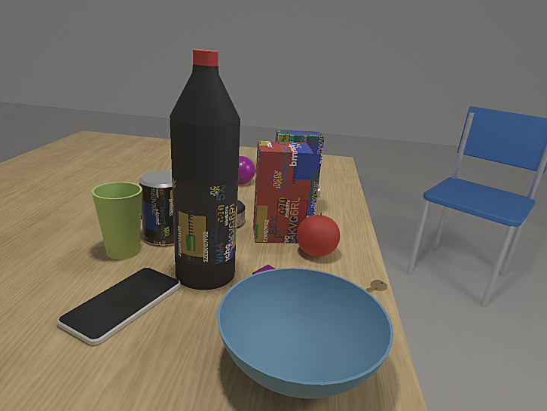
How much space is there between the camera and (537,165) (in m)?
1.924

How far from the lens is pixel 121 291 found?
0.530 metres

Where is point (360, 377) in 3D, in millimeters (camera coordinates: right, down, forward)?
(78, 155, 354)

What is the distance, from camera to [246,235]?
71.7 cm

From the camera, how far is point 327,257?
0.665 m

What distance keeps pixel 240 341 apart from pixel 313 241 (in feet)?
0.767

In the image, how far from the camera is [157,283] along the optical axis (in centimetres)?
55.1

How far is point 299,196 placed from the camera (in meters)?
0.668

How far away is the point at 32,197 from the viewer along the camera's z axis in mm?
801

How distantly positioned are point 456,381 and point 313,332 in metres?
1.244

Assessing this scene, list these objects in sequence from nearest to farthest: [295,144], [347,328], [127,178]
[347,328]
[295,144]
[127,178]

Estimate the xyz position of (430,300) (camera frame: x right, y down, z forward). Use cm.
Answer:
(76.0, 46.0, 190.0)

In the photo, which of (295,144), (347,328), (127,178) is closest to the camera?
(347,328)

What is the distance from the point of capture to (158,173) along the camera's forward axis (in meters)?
0.664

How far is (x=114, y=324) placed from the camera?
470 millimetres

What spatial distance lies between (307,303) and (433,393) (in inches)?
45.53

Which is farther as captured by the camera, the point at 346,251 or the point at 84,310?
the point at 346,251

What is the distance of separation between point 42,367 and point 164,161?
71.8cm

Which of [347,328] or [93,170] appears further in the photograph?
[93,170]

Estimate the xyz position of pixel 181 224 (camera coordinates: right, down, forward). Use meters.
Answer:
(-0.122, 0.025, 0.528)

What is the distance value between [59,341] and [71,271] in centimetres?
14.7

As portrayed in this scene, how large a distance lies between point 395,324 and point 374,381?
4.32 inches
